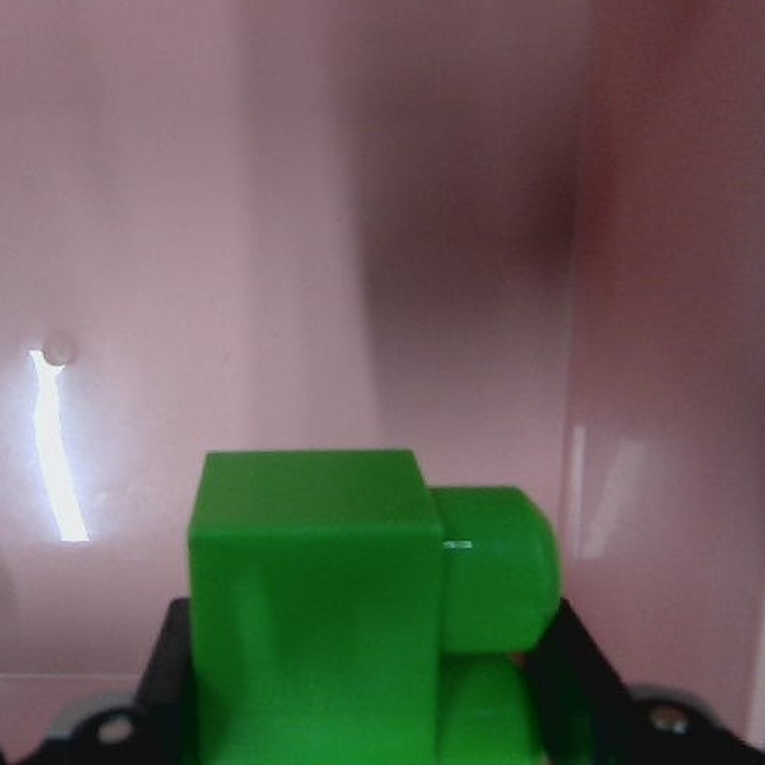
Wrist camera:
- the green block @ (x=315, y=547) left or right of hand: left
